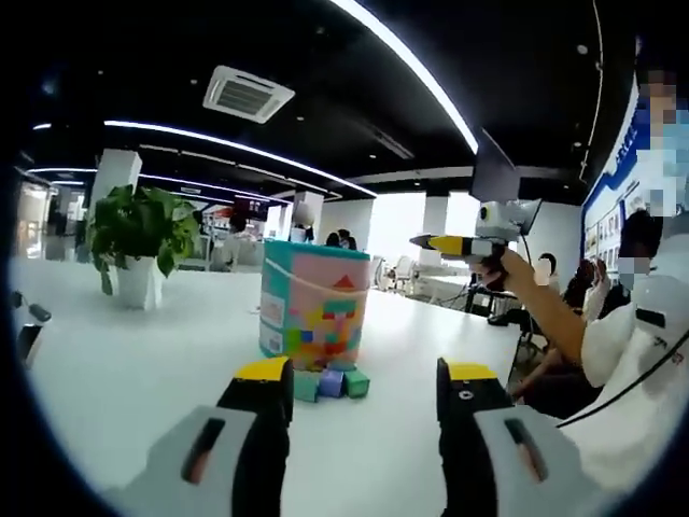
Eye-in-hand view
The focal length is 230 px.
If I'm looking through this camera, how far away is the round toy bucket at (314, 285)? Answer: Its depth is about 31.9 cm.
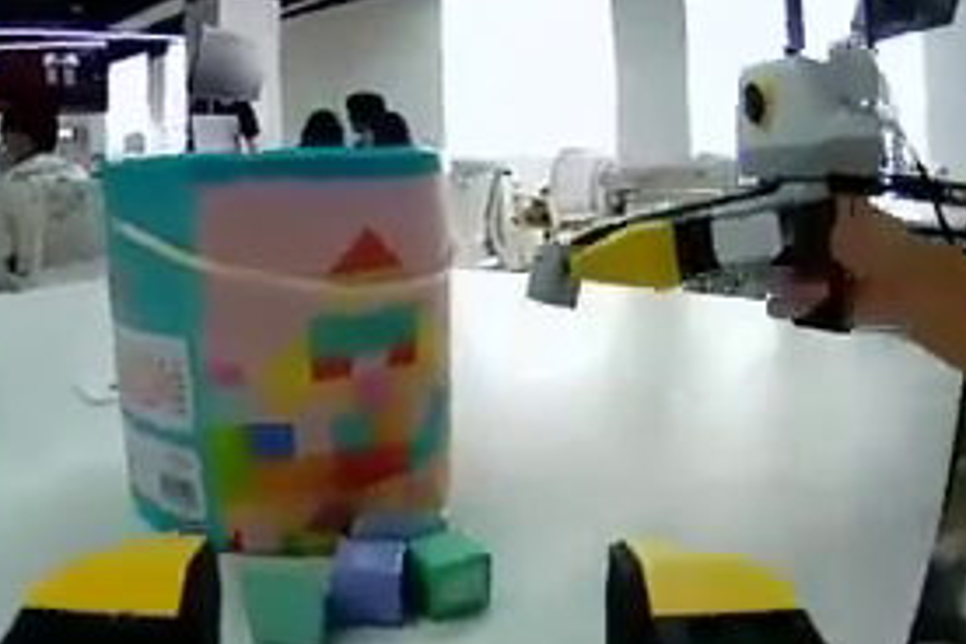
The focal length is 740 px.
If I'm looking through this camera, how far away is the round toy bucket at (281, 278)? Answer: Its depth is about 32.8 cm.
